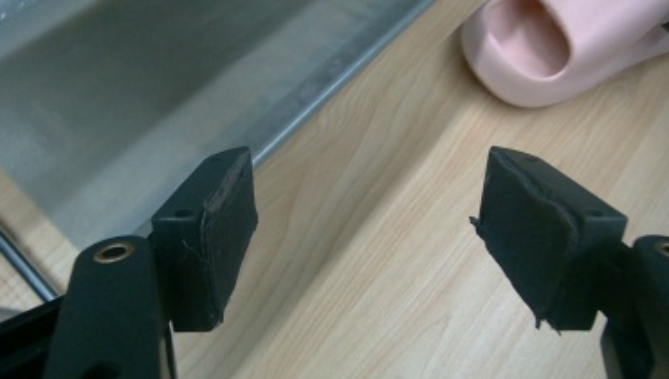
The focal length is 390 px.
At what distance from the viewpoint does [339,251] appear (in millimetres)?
259

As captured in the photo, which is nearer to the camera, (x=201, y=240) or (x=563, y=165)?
(x=201, y=240)

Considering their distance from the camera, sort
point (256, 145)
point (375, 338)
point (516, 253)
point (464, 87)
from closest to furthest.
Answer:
point (516, 253) < point (375, 338) < point (256, 145) < point (464, 87)

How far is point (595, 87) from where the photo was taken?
32.1 cm

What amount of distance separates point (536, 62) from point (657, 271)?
0.295 metres

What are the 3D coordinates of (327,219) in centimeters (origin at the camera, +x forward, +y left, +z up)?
(26.8, 0.5, -2.0)

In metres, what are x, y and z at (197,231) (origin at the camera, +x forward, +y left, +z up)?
(0.075, 0.026, -0.008)

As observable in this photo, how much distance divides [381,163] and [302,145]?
0.060 meters

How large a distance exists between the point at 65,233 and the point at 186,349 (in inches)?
4.44

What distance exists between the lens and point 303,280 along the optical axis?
25.1cm

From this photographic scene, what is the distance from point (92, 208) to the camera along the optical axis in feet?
0.870

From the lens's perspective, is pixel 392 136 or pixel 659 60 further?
pixel 659 60

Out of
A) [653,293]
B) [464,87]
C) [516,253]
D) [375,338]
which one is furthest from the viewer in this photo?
[464,87]

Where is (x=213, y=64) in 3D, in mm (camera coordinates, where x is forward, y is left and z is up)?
(316, 97, 101)

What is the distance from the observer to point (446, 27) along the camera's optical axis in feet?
1.119

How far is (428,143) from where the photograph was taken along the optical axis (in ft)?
0.965

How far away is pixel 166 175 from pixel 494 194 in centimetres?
23.6

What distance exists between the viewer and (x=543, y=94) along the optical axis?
28.7cm

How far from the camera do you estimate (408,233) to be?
0.266 metres

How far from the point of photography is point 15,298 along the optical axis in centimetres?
24.2

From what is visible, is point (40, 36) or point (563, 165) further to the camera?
point (40, 36)

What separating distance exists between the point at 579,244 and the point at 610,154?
0.921 feet

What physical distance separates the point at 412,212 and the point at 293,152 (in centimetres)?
9.6
